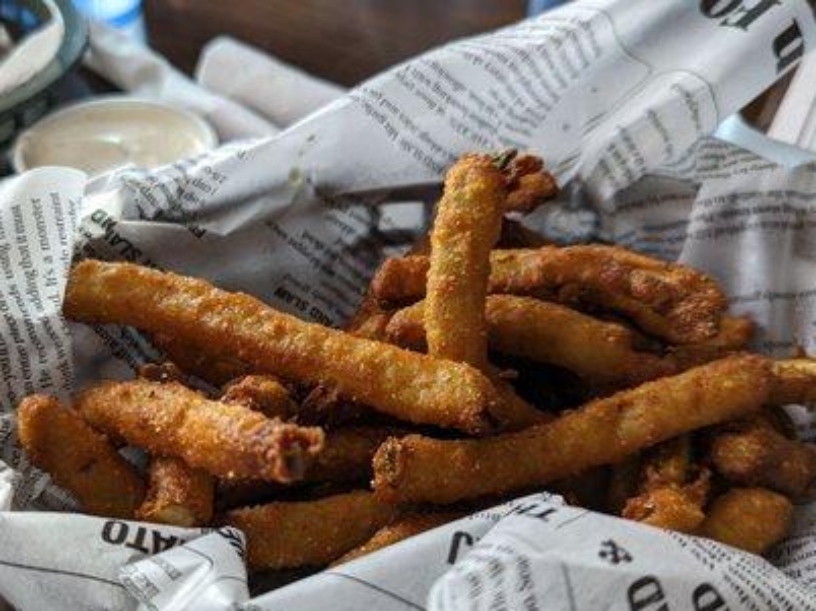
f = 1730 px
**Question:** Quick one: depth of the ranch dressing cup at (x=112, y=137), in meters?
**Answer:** That's 0.525 meters.

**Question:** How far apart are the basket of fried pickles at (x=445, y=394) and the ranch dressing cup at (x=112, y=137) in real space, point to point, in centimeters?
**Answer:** Around 21.2 centimeters.

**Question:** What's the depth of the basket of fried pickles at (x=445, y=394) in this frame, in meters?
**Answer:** Approximately 0.347 meters.

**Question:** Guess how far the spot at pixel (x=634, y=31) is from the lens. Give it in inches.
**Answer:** The spot at pixel (x=634, y=31) sits about 17.6 inches away.

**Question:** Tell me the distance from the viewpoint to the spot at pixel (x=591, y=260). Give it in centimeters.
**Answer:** It's roughly 39.0 centimeters from the lens.

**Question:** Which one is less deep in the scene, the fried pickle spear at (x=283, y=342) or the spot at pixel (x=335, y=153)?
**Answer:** The fried pickle spear at (x=283, y=342) is nearer.

